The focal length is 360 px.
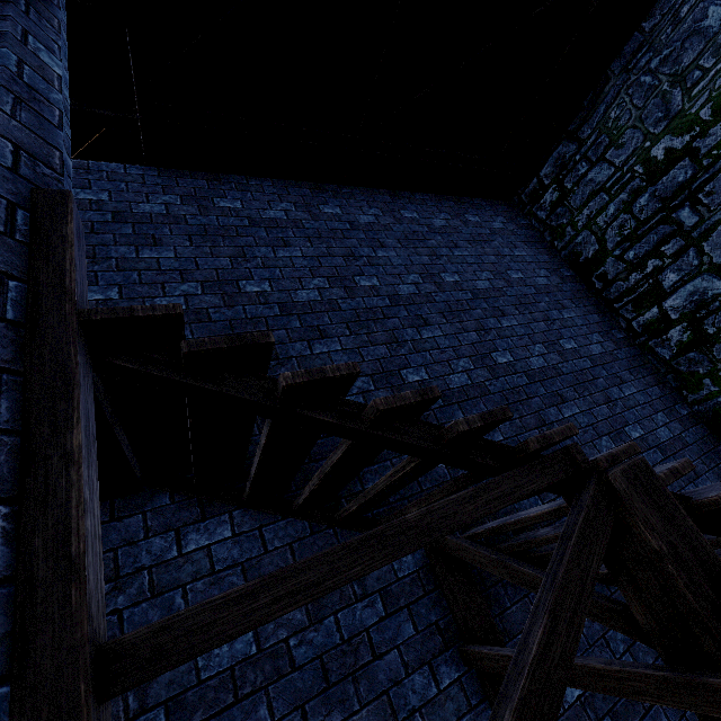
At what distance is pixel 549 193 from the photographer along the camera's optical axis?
7.33m

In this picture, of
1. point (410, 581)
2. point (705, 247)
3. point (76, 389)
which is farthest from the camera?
point (705, 247)

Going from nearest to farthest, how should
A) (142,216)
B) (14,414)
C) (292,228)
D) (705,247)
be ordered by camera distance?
(14,414), (142,216), (292,228), (705,247)

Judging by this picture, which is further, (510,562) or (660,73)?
(660,73)

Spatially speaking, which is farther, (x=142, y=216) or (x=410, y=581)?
(x=142, y=216)

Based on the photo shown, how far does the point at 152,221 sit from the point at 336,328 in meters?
2.47

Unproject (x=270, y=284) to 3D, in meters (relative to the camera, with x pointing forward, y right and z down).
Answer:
(4.27, -1.06, -0.90)

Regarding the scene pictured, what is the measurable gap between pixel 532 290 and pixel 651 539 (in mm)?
5295

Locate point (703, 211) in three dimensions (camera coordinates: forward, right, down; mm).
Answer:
(5355, 5096, -2217)

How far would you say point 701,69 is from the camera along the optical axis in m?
5.16

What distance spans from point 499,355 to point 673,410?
3126mm

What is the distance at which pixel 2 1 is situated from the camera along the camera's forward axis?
201 centimetres

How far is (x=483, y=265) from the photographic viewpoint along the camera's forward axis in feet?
20.0

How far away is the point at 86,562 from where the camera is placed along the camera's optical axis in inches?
35.7

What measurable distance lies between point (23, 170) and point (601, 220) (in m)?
7.90

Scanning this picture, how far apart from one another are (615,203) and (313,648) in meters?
7.77

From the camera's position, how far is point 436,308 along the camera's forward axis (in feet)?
16.6

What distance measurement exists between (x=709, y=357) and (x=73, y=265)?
768 cm

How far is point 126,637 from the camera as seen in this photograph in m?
0.89

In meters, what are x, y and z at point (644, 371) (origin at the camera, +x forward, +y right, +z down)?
(5.95, 4.69, 0.18)

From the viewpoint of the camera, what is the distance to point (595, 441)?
4629mm

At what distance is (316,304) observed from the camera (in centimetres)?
433

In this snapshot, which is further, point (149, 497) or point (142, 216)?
point (142, 216)
